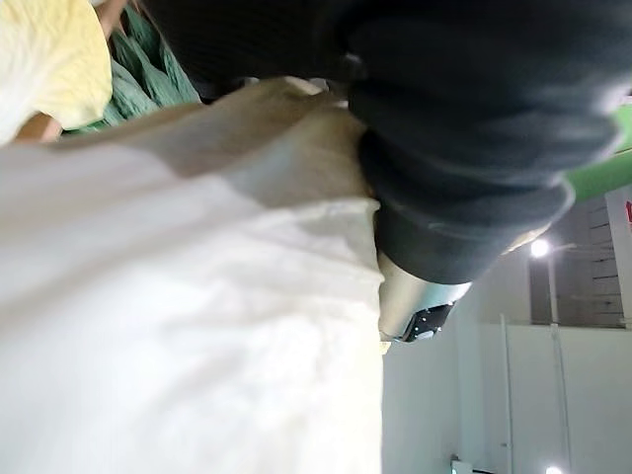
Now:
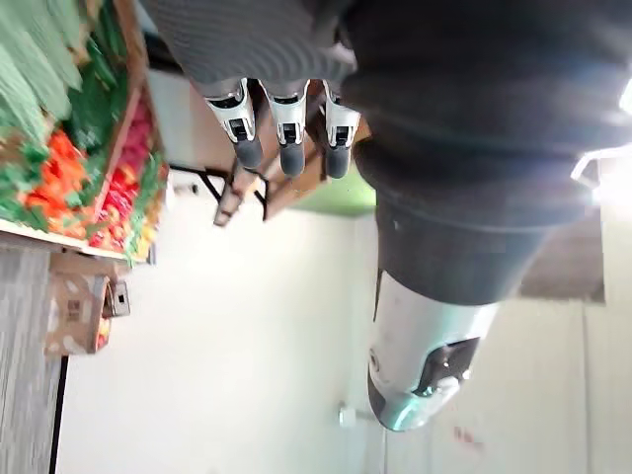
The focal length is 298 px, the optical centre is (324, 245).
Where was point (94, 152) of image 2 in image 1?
hidden
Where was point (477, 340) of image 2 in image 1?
on the gripper
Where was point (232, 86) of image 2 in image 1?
moved
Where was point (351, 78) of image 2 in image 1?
on the gripper
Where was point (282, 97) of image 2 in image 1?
moved
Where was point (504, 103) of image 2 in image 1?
on the gripper
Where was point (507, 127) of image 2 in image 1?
on the gripper
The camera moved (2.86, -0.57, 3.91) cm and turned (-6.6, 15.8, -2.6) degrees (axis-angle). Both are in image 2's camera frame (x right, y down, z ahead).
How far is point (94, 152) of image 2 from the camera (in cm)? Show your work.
In image 1: hidden, so can't triangulate
Depth by eye ≈ 63.5 cm
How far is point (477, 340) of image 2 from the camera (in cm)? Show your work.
In image 1: it moves with the camera, so can't triangulate
Depth by eye ≈ 9.3 cm
